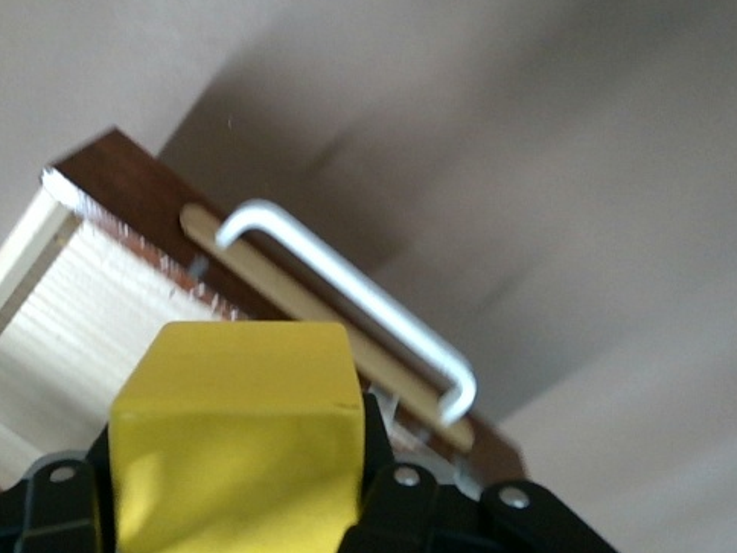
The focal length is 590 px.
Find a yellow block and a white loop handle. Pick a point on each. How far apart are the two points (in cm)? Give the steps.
Yellow block: pixel (236, 421), depth ≈ 11.7 cm
White loop handle: pixel (256, 215), depth ≈ 28.9 cm
Difference in the image plane ≈ 4.0 cm
Depth difference = 28.9 − 11.7 = 17.2 cm
Total distance = √(difference in the image plane² + depth difference²) = √(4.0² + 17.2²) = 17.7 cm
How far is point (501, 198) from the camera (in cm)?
41.6
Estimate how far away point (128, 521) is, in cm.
12.0
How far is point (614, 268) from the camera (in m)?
0.423
